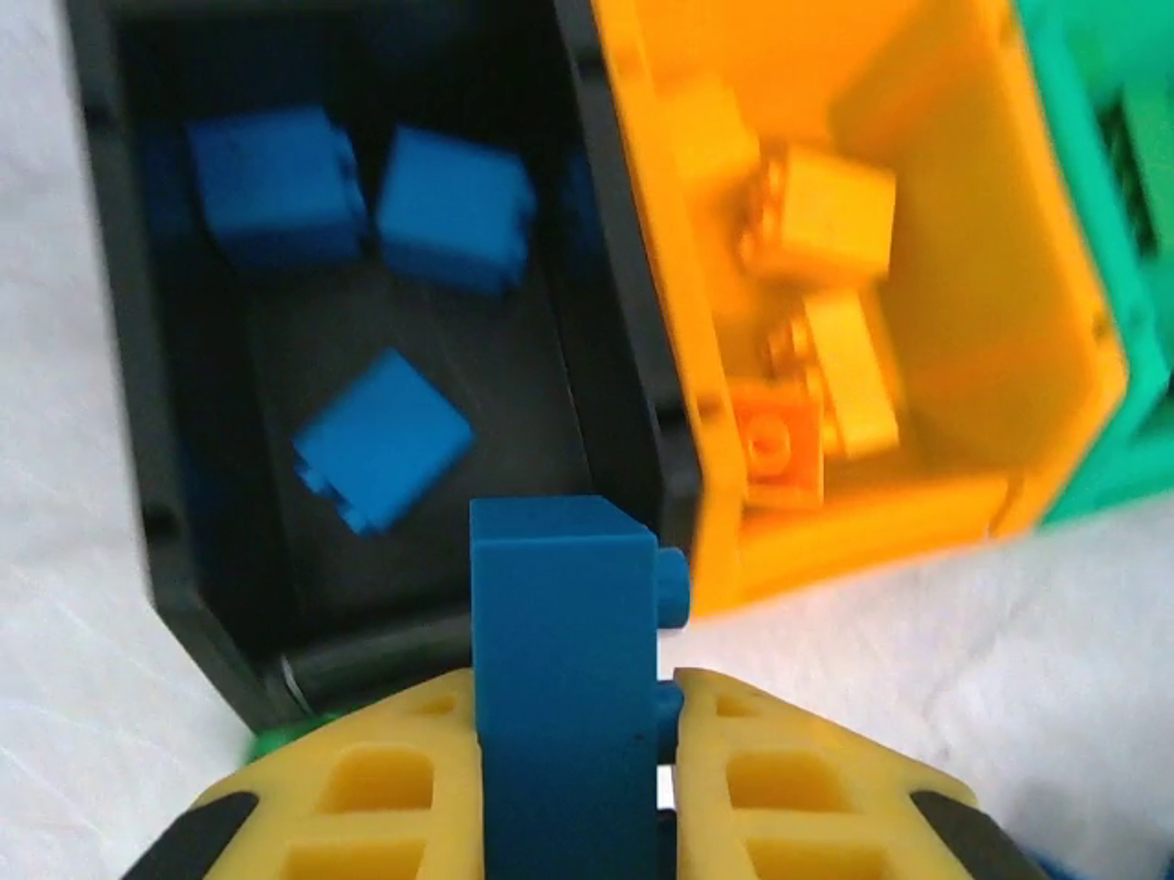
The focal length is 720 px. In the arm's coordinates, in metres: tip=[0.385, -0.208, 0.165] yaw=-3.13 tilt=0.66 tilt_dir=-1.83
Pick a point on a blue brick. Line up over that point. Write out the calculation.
Blue brick: at (560, 633)
Spot straight below the gripper: (582, 714)
Gap right in the picture ≈ -0.008 m
Gap up in the picture ≈ 0.013 m
Picture right, in the arm's axes = (cos(yaw), sin(yaw)) = (cos(-3.13), sin(-3.13)) = (-1.000, -0.012)
Picture up, in the arm's axes = (-sin(yaw), cos(yaw)) = (0.012, -1.000)
Move = gap right × picture right + gap up × picture up = -0.008 × (-1.000, -0.012) + 0.013 × (0.012, -1.000) = (0.008, -0.013) m
Goal = tip + move = (0.385, -0.208) + (0.008, -0.013) = (0.393, -0.221) m
Length of the move = √(0.008² + (-0.013)²) = 0.015 m
Already lined up (within 0.02 m)? 0.015 < 0.02, so yes
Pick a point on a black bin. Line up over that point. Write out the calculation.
Black bin: at (622, 367)
Spot straight below the gripper: (582, 714)
Gap right in the picture ≈ 0.026 m
Gap up in the picture ≈ 0.068 m
Picture right, in the arm's axes = (cos(yaw), sin(yaw)) = (cos(-3.13), sin(-3.13)) = (-1.000, -0.012)
Picture up, in the arm's axes = (-sin(yaw), cos(yaw)) = (0.012, -1.000)
Move = gap right × picture right + gap up × picture up = 0.026 × (-1.000, -0.012) + 0.068 × (0.012, -1.000) = (-0.025, -0.068) m
Goal = tip + move = (0.385, -0.208) + (-0.025, -0.068) = (0.360, -0.276) m
Length of the move = √((-0.025)² + (-0.068)²) = 0.072 m
Already lined up (within 0.02 m)? 0.072 ≥ 0.02, so no
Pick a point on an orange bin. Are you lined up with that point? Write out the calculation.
Orange bin: at (973, 165)
Spot straight below the gripper: (582, 714)
Gap right in the picture ≈ 0.136 m
Gap up in the picture ≈ 0.136 m
Picture right, in the arm's axes = (cos(yaw), sin(yaw)) = (cos(-3.13), sin(-3.13)) = (-1.000, -0.012)
Picture up, in the arm's axes = (-sin(yaw), cos(yaw)) = (0.012, -1.000)
Move = gap right × picture right + gap up × picture up = 0.136 × (-1.000, -0.012) + 0.136 × (0.012, -1.000) = (-0.134, -0.138) m
Goal = tip + move = (0.385, -0.208) + (-0.134, -0.138) = (0.251, -0.346) m
Length of the move = √((-0.134)² + (-0.138)²) = 0.192 m
Lined up (within 0.02 m)? 0.192 ≥ 0.02, so no
